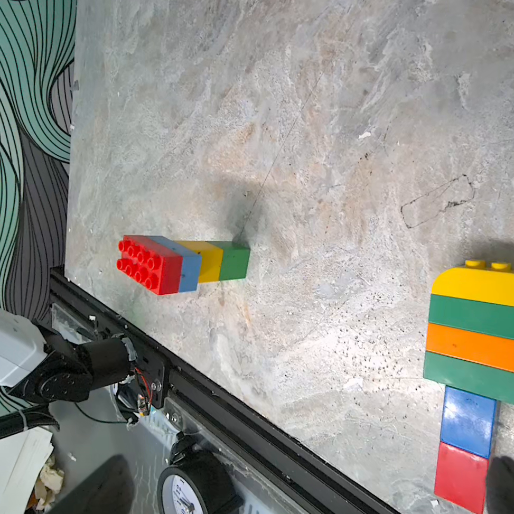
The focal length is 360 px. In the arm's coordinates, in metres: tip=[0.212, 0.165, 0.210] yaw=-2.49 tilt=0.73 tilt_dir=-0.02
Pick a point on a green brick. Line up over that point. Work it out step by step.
Green brick: pixel (497, 384)
Going straight down, the gripper lands at: (457, 349)
Offset right in the image ≈ 0.024 m
Offset up in the image ≈ -0.017 m
Image right, in the arm's axes = (cos(yaw), sin(yaw)) = (cos(-2.49), sin(-2.49)) = (-0.795, -0.606)
Image up, in the arm's axes = (-sin(yaw), cos(yaw)) = (0.606, -0.795)
Move = offset right * image right + offset up * image up = 0.024 * (-0.795, -0.606) + (-0.017) * (0.606, -0.795) = (-0.029, -0.001) m
Goal = tip + move = (0.212, 0.165) + (-0.029, -0.001) = (0.183, 0.164) m
Length of the move = sqrt((-0.029)^2 + (-0.001)^2) = 0.029 m
Already lined up (within 0.02 m)? 0.029 >= 0.02, so no
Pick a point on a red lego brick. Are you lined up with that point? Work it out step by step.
Red lego brick: pixel (461, 470)
Going straight down, the gripper lands at: (457, 349)
Offset right in the image ≈ 0.004 m
Offset up in the image ≈ -0.077 m
Image right, in the arm's axes = (cos(yaw), sin(yaw)) = (cos(-2.49), sin(-2.49)) = (-0.795, -0.606)
Image up, in the arm's axes = (-sin(yaw), cos(yaw)) = (0.606, -0.795)
Move = offset right * image right + offset up * image up = 0.004 * (-0.795, -0.606) + (-0.077) * (0.606, -0.795) = (-0.050, 0.059) m
Goal = tip + move = (0.212, 0.165) + (-0.050, 0.059) = (0.162, 0.224) m
Length of the move = sqrt((-0.050)^2 + 0.059^2) = 0.077 m
Lined up (within 0.02 m)? 0.077 >= 0.02, so no
